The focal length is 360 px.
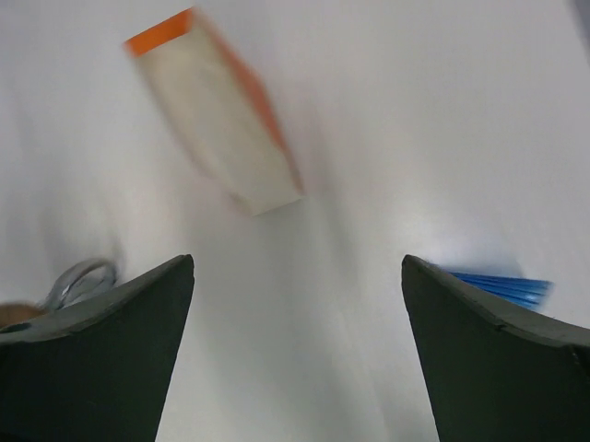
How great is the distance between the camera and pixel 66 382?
70 mm

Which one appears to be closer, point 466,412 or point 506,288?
point 466,412

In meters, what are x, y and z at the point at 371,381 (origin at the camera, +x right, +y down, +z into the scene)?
(0.067, 0.145, 0.330)

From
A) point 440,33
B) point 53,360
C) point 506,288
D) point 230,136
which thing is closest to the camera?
point 53,360

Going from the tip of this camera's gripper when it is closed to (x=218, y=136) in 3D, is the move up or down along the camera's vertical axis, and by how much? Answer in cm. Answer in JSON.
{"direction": "up", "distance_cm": 8.0}

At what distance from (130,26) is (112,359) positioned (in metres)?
0.400

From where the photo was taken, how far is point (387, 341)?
328 millimetres

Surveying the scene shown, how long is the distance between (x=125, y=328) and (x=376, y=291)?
10.46 inches

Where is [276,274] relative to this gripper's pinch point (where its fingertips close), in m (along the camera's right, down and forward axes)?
(-0.021, 0.032, 0.196)

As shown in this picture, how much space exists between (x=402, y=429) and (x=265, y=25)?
0.404 m

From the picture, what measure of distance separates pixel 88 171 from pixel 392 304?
340 millimetres

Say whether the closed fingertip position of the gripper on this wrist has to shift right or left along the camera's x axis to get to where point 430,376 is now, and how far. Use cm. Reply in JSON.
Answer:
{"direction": "right", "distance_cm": 4.5}

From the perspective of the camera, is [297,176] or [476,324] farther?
[297,176]

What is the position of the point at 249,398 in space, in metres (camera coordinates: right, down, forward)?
(-0.048, 0.170, 0.348)

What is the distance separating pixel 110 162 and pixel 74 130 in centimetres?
5.7

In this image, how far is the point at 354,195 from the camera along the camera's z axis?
33.5 cm

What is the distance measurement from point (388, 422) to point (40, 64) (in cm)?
51.7

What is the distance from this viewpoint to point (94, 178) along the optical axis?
38.0cm

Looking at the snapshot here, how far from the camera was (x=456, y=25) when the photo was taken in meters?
0.322

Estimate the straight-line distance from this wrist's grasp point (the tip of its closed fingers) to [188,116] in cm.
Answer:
15.3

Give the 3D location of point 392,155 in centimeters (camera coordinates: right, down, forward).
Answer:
(8.5, -6.3, 33.0)

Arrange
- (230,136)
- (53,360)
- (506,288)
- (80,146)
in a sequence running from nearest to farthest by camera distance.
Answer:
(53,360), (230,136), (506,288), (80,146)

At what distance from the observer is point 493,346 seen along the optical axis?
0.080 meters

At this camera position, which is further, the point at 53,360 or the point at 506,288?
the point at 506,288

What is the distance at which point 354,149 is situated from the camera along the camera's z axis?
33.5 cm

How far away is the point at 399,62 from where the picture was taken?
1.083ft

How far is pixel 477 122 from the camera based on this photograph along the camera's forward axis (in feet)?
1.042
